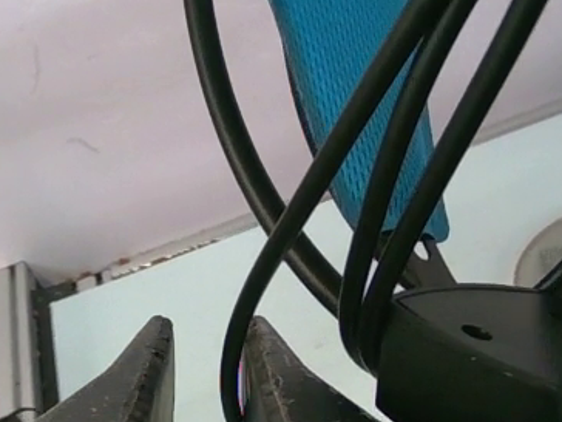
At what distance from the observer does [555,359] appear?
93 mm

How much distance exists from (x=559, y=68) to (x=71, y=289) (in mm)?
620

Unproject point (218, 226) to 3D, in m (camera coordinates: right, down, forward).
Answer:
(-0.076, 0.019, 0.782)

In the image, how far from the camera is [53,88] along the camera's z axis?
2.061ft

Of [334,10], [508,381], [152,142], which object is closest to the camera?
[508,381]

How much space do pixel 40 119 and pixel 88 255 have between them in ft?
0.611

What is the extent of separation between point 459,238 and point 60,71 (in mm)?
408

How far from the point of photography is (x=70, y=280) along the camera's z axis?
2.486 ft

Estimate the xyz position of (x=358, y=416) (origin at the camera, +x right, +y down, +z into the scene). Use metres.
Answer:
(0.010, 0.028, 0.089)

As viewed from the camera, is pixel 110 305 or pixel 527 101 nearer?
pixel 110 305

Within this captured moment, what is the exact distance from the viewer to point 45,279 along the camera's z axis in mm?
760

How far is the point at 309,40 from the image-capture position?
0.133 meters

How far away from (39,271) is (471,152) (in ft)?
1.642

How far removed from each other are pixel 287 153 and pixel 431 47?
66.8cm

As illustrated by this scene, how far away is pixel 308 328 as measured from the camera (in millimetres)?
598

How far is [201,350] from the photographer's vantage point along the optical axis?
0.599 metres

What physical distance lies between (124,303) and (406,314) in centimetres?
58.7

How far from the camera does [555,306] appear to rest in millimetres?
109

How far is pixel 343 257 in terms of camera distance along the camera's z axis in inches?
25.67

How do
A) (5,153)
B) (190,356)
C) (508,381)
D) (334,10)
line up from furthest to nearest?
(5,153), (190,356), (334,10), (508,381)

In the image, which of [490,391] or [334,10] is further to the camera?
[334,10]

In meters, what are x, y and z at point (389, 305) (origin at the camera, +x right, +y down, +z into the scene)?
(0.018, 0.016, 0.113)

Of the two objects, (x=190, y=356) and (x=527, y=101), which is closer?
(x=190, y=356)
